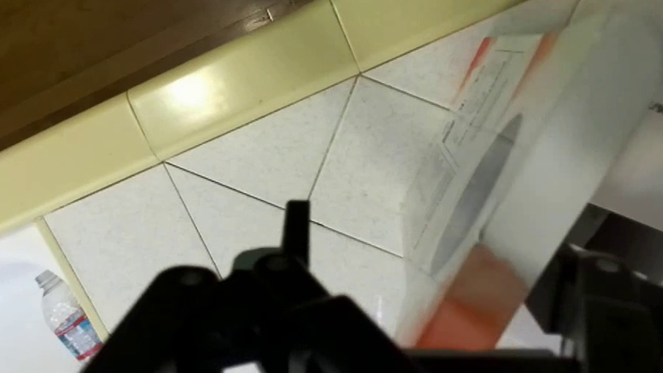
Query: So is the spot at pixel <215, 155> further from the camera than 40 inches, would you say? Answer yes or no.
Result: No
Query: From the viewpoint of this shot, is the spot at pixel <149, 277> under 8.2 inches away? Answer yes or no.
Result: No
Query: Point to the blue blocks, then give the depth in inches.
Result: I can't find the blue blocks in this picture.
